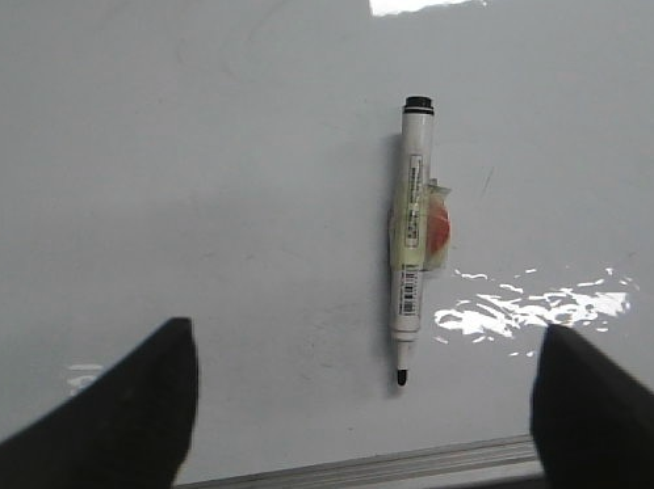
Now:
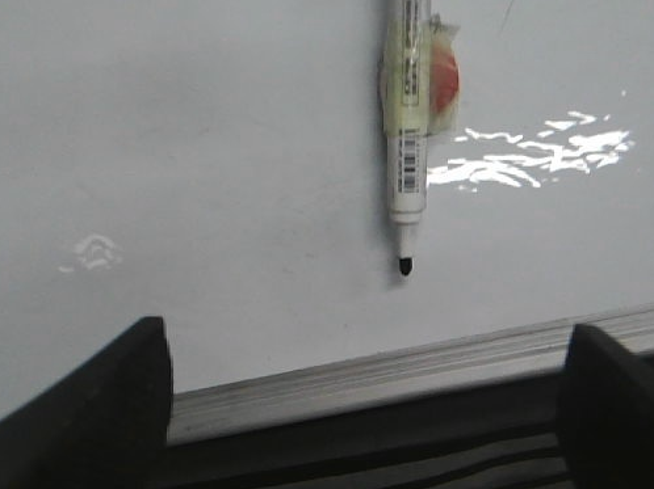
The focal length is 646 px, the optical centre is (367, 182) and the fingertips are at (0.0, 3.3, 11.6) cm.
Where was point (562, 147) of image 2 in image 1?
[530, 288]
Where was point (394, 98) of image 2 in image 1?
[399, 240]
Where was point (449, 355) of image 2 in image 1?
[435, 461]
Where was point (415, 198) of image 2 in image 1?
[412, 320]
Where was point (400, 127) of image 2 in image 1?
[402, 263]
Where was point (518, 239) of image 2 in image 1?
[494, 361]
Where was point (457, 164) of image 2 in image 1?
[446, 296]
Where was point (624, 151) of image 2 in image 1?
[579, 294]
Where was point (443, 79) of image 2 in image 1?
[437, 228]
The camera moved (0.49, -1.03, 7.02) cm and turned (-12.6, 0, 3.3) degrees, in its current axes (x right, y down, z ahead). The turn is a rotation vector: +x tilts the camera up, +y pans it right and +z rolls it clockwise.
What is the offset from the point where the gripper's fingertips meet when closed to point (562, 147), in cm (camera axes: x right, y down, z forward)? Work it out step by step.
In image 1: (530, 288)
Lens distortion: small
With the camera's turn undone = (530, 288) rotated by (12.6, 0, -3.3) degrees = (530, 136)
Parallax in x = 530 - 562 = -32 px
Pixels from centre = 530 - 367 = 163 px
Depth = (focal length * move right - pixels from centre * move ahead) / parallax = (646 * 0.49 - 163 * 7.02) / (-32) = (316.54 - 1144.26) / (-32) = -827.72 / (-32) = 25.9 cm
Right of the camera = (x - centre x) * depth / focal length = (562 - 367) * 25.9 / 646 = 7.8 cm
Down from the camera = (y - centre y) * depth / focal length = (147 - 182) * 25.9 / 646 = -1.4 cm
Offset = (right, down, depth) - fingertips = (7.8, -1.4, 25.9) - (0.0, 3.3, 11.6) = (7.8, -4.7, 14.3) cm
Between the fingers? no
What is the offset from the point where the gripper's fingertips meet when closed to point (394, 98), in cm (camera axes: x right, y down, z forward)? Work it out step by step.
In image 1: (399, 240)
Lens distortion: small
With the camera's turn undone = (399, 240) rotated by (12.6, 0, -3.3) degrees = (398, 95)
Parallax in x = 398 - 394 = 4 px, too small to triangulate
Estimated depth ≈ 23.4 cm
Right of the camera = (x - centre x) * depth / focal length = (394 - 367) * 23.4 / 646 = 1.0 cm
Down from the camera = (y - centre y) * depth / focal length = (98 - 182) * 23.4 / 646 = -3.0 cm
Offset = (right, down, depth) - fingertips = (1.0, -3.0, 23.4) - (0.0, 3.3, 11.6) = (1.0, -6.3, 11.8) cm
Between the fingers? no
